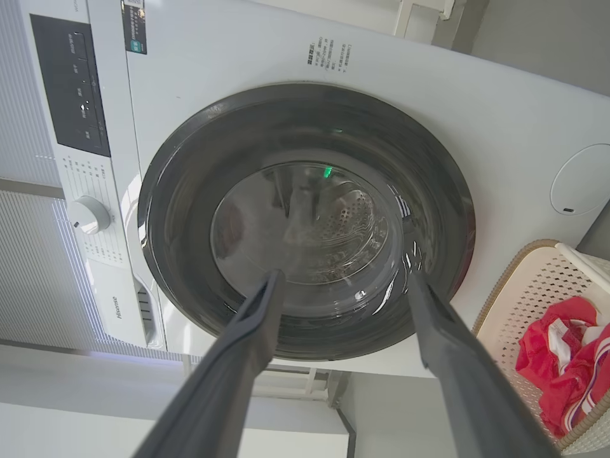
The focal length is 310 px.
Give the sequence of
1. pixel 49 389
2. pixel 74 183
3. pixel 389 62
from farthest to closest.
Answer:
pixel 49 389 > pixel 74 183 > pixel 389 62

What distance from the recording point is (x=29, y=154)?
1.209 meters

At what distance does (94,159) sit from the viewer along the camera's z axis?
0.418m

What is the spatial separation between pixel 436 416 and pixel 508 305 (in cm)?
51.2

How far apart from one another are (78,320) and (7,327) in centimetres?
40.6

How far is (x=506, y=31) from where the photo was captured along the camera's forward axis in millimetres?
739

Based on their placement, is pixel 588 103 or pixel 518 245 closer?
pixel 588 103

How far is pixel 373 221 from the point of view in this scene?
0.476 m

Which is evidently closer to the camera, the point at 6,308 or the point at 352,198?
the point at 352,198

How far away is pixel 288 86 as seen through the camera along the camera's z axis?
1.038ft

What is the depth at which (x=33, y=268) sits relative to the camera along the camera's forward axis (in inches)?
56.60

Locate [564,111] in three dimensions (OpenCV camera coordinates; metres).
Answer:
(0.322, -0.147, 0.347)

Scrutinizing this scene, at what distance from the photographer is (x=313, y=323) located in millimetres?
536

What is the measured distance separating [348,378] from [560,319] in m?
1.443

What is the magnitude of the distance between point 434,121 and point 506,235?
21.6cm

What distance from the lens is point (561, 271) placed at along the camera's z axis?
426 millimetres

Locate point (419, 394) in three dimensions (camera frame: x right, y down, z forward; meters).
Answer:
(0.355, 0.516, 0.930)

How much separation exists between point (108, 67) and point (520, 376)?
0.726 metres

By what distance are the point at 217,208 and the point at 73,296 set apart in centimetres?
146.4

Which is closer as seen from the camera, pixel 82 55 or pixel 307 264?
pixel 82 55

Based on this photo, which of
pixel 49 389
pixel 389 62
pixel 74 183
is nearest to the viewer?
pixel 389 62

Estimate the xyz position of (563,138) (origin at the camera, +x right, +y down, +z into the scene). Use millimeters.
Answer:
(335, -117, 364)

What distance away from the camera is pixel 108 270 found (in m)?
0.508
